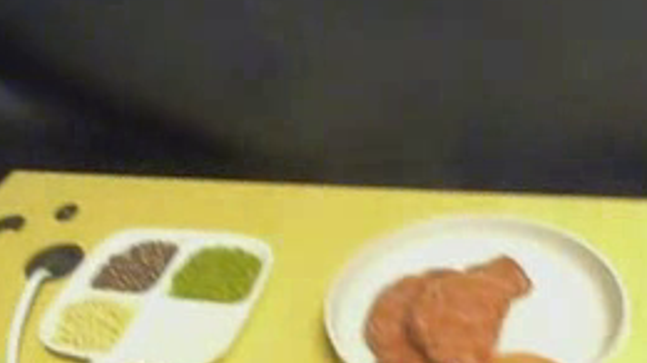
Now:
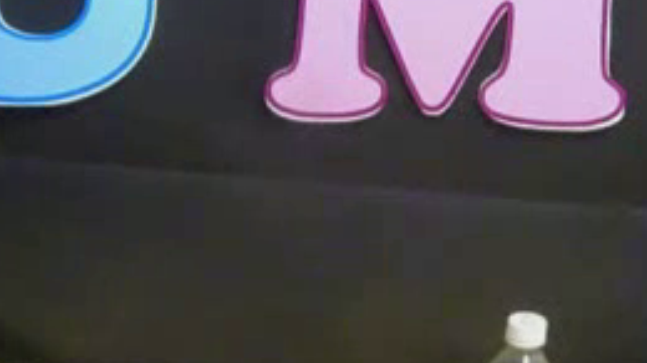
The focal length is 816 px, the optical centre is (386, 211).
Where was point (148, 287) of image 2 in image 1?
[382, 69]
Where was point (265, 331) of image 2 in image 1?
[530, 117]
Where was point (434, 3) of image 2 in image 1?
out of view
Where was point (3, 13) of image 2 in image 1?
out of view
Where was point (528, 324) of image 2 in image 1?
out of view
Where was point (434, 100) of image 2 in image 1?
out of view
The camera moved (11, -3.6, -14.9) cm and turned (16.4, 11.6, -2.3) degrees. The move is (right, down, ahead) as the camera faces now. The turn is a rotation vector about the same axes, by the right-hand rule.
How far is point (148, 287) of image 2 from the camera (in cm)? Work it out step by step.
In image 1: (382, 69)
Lens distortion: too large to triangulate
Depth by eye ≈ 83.5 cm
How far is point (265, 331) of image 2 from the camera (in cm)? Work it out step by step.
In image 1: (530, 117)
Lens distortion: too large to triangulate
Depth by eye ≈ 84.9 cm
